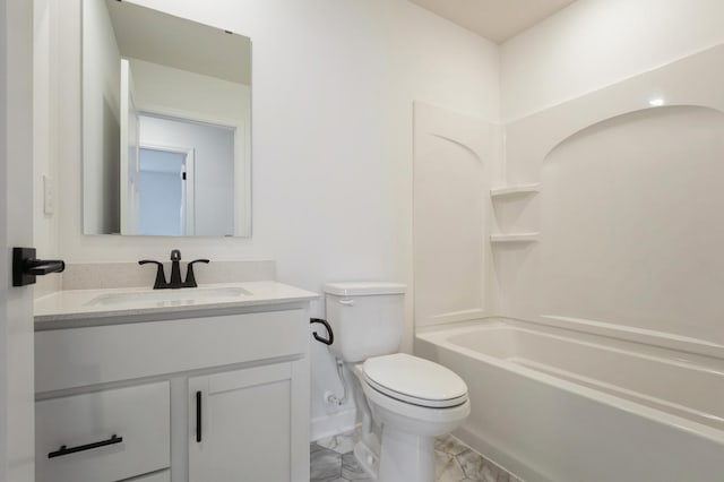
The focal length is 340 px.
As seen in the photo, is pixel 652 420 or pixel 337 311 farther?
pixel 337 311

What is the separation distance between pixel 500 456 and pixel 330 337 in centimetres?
98

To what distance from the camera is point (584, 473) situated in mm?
1282

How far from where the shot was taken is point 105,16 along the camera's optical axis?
4.59ft

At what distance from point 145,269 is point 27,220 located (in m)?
0.94

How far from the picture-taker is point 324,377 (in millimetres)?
1814

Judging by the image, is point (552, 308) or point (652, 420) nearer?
point (652, 420)

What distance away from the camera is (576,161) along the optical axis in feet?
6.80

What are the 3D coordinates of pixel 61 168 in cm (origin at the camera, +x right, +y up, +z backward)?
(-116, 28, -130)

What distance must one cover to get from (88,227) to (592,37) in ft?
9.25

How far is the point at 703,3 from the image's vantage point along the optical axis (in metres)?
1.61

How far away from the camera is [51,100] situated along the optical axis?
1238 mm

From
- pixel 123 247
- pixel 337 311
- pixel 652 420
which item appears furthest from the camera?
pixel 337 311

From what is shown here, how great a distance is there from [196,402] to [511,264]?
7.03ft

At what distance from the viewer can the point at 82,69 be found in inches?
52.7

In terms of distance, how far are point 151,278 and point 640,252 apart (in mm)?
2400

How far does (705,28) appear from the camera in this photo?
1.60 m

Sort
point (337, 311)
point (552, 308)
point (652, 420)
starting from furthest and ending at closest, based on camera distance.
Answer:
1. point (552, 308)
2. point (337, 311)
3. point (652, 420)

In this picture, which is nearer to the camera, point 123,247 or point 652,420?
point 652,420

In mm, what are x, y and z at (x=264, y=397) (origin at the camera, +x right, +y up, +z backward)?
(-326, -522, -1124)

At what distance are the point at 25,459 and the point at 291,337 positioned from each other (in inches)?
27.4

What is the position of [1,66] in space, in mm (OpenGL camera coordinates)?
(-505, 245, -473)

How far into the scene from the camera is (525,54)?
2406mm
